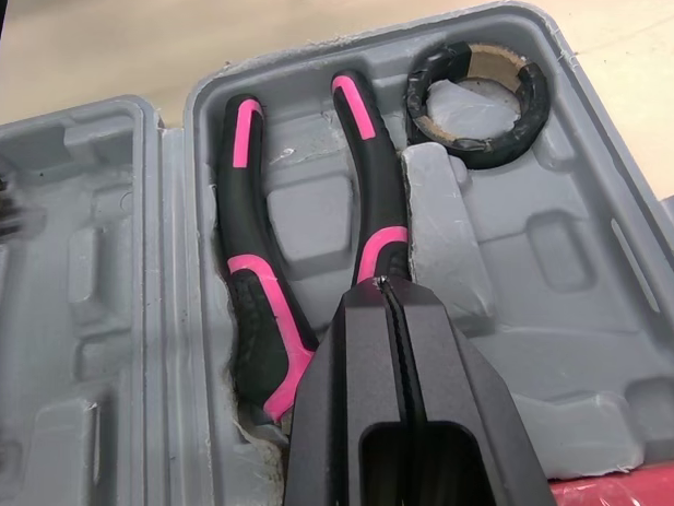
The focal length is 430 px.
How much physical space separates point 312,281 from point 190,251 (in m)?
0.04

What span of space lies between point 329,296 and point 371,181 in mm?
35

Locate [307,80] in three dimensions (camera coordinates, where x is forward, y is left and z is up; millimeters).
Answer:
(146, 10, 59)

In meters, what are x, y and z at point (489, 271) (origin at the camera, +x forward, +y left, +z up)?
(0.116, -0.041, -0.005)

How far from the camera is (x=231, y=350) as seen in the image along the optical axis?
0.11 metres

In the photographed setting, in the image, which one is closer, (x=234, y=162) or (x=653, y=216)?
(x=653, y=216)

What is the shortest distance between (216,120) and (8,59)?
13.2 cm

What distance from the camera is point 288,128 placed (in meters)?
0.15

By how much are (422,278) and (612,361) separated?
4.9 centimetres

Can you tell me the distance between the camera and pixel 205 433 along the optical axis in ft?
0.34

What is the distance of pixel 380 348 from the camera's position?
0.07 m

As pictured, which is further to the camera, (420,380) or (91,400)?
(91,400)

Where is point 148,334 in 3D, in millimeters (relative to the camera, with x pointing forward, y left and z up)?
(113, 50, -22)

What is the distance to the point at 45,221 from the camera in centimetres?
15.0

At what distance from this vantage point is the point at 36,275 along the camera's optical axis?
14.0cm

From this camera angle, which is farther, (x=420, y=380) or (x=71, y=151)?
(x=71, y=151)

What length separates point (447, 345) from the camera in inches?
2.67

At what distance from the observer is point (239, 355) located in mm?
111

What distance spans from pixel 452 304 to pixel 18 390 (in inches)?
4.95

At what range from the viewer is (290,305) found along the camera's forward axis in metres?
0.11

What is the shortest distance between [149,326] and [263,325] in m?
0.03

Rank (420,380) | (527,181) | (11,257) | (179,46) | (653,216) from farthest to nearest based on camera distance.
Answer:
(179,46) → (11,257) → (527,181) → (653,216) → (420,380)

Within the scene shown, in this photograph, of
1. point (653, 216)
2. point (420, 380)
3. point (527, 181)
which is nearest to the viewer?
point (420, 380)
